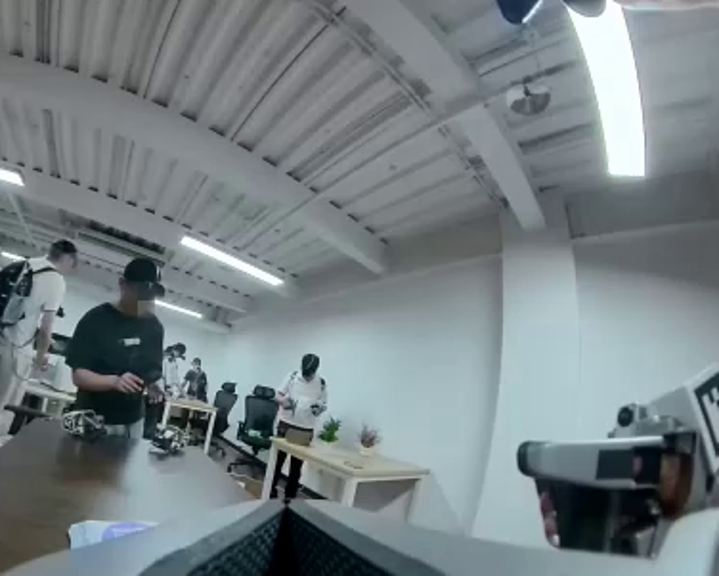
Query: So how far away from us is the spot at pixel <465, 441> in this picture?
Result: 2160 mm.
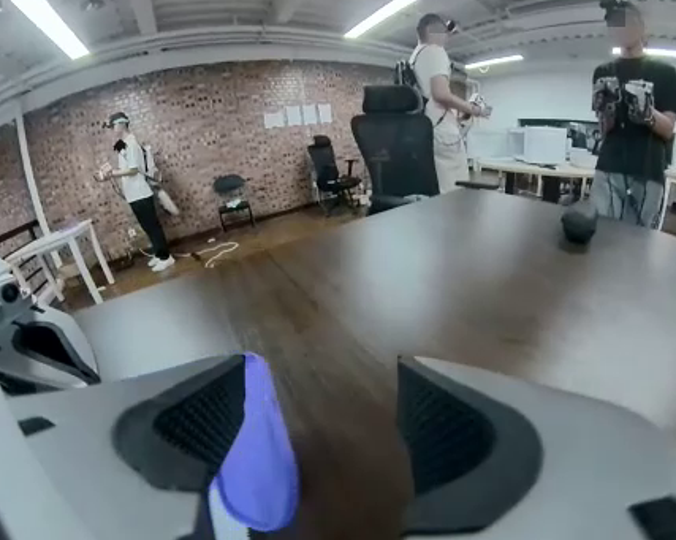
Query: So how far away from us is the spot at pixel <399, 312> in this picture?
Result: 289 mm.
